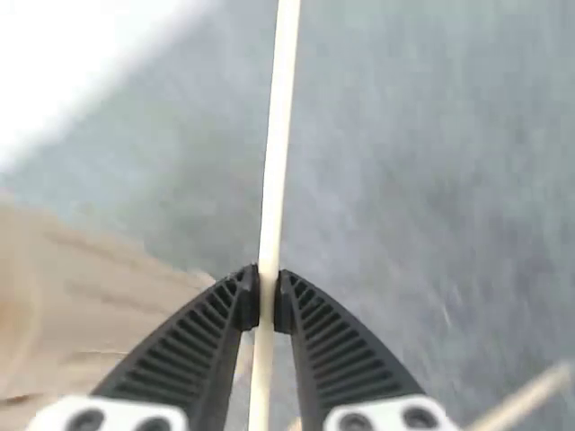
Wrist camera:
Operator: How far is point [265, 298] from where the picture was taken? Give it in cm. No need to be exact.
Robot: It's 13 cm away.
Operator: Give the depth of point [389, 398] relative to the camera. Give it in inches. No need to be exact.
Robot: Looks like 3 in.
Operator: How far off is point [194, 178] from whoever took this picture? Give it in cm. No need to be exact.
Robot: 31 cm from the camera.
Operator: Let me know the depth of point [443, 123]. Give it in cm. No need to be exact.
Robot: Looks like 25 cm.
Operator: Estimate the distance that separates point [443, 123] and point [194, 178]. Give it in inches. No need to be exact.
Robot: About 7 in.
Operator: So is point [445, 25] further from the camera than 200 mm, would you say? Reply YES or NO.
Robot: YES
